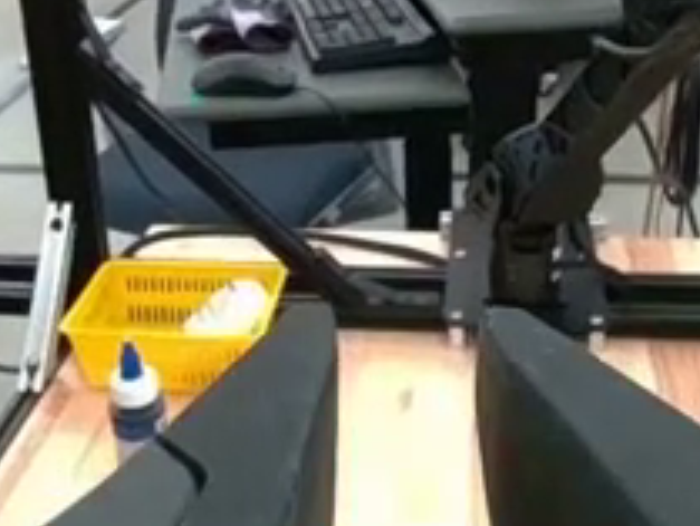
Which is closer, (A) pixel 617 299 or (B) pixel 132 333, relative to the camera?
(B) pixel 132 333

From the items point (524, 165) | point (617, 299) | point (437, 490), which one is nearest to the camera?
point (437, 490)

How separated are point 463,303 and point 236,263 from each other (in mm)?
185

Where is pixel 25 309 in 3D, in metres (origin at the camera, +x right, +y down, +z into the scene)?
(-0.276, 0.039, 0.914)

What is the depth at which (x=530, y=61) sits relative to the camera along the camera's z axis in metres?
1.249

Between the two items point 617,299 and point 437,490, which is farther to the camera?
point 617,299

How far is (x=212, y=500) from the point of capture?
0.068 meters

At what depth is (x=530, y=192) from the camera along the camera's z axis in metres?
0.791

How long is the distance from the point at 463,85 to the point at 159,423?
0.707 m

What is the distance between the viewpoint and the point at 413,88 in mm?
1244

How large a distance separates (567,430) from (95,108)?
83.9 cm

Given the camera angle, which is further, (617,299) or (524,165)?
(617,299)

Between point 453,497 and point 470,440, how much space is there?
62 millimetres

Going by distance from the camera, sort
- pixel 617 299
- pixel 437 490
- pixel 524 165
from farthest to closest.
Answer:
pixel 617 299 > pixel 524 165 > pixel 437 490

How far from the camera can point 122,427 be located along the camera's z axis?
67.0 cm

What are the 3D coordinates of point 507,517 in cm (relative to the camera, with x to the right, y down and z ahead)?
(1.3, 2.1, 9.5)

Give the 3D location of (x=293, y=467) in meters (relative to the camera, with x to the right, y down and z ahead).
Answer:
(-0.004, 0.013, 0.073)

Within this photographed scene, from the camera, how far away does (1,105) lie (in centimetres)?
373.5

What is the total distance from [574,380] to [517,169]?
727 mm

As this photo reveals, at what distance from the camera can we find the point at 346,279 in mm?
887

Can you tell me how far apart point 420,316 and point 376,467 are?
0.591ft

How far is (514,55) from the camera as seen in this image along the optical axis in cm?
124.6

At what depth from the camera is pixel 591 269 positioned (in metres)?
0.891
